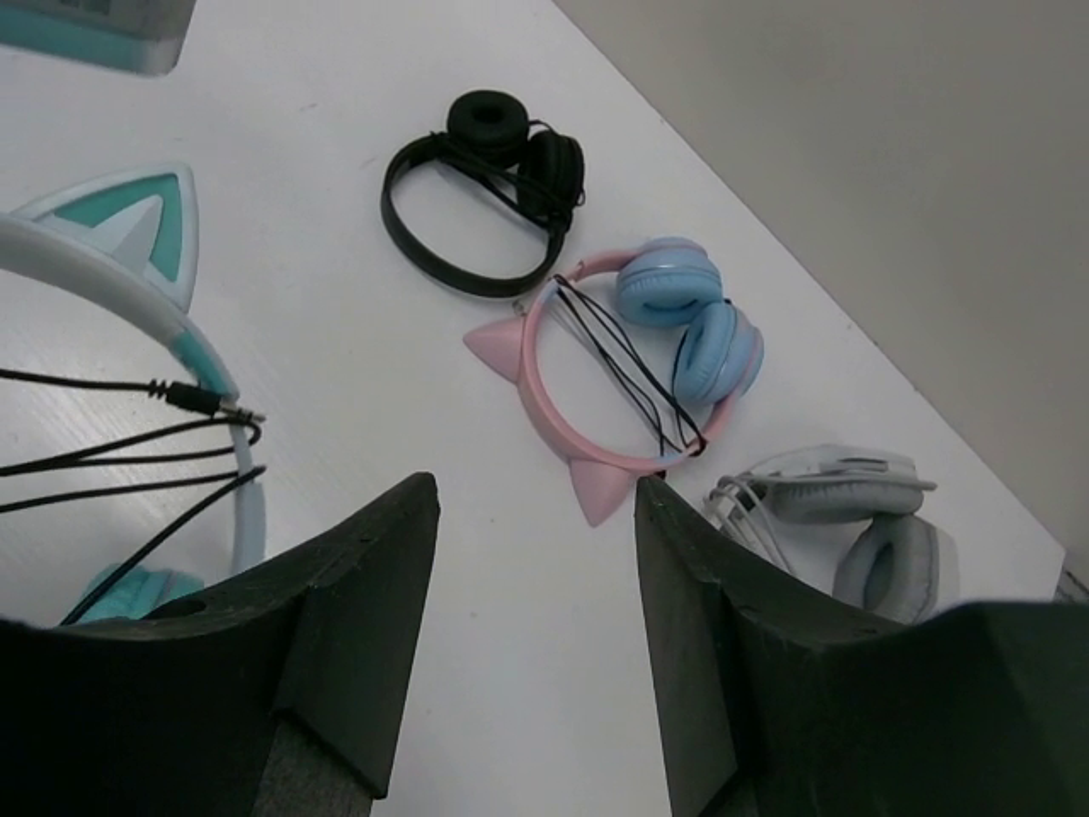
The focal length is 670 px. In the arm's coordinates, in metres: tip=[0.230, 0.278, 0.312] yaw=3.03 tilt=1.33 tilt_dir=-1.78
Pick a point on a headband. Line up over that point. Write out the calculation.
Headband: at (111, 239)
Going straight down, the gripper lands at: (369, 633)
Error right in the image ≈ -0.116 m
Error up in the image ≈ 0.086 m
Image right, in the arm's axes = (cos(yaw), sin(yaw)) = (cos(3.03), sin(3.03)) = (-0.994, 0.111)
Image up, in the arm's axes = (-sin(yaw), cos(yaw)) = (-0.111, -0.994)
Move = error right · image right + error up · image up = -0.116 · (-0.994, 0.111) + 0.086 · (-0.111, -0.994) = (0.106, -0.098) m
Goal = tip + move = (0.230, 0.278) + (0.106, -0.098) = (0.336, 0.180) m
Length of the move = √(0.106² + (-0.098)²) = 0.144 m
Already lined up (within 0.02 m)? 0.144 ≥ 0.02, so no
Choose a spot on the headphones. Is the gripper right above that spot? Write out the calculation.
Headphones: at (485, 140)
Going straight down, the gripper lands at: (369, 633)
Error right in the image ≈ 0.037 m
Error up in the image ≈ 0.366 m
Image right, in the arm's axes = (cos(yaw), sin(yaw)) = (cos(3.03), sin(3.03)) = (-0.994, 0.111)
Image up, in the arm's axes = (-sin(yaw), cos(yaw)) = (-0.111, -0.994)
Move = error right · image right + error up · image up = 0.037 · (-0.994, 0.111) + 0.366 · (-0.111, -0.994) = (-0.077, -0.360) m
Goal = tip + move = (0.230, 0.278) + (-0.077, -0.360) = (0.153, -0.082) m
Length of the move = √((-0.077)² + (-0.360)²) = 0.368 m
Lined up (within 0.02 m)? 0.368 ≥ 0.02, so no
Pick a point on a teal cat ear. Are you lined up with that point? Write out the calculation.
Teal cat ear: at (133, 213)
Going straight down, the gripper lands at: (369, 633)
Error right in the image ≈ -0.113 m
Error up in the image ≈ 0.096 m
Image right, in the arm's axes = (cos(yaw), sin(yaw)) = (cos(3.03), sin(3.03)) = (-0.994, 0.111)
Image up, in the arm's axes = (-sin(yaw), cos(yaw)) = (-0.111, -0.994)
Move = error right · image right + error up · image up = -0.113 · (-0.994, 0.111) + 0.096 · (-0.111, -0.994) = (0.102, -0.108) m
Goal = tip + move = (0.230, 0.278) + (0.102, -0.108) = (0.332, 0.170) m
Length of the move = √(0.102² + (-0.108)²) = 0.149 m
Lined up (within 0.02 m)? 0.149 ≥ 0.02, so no
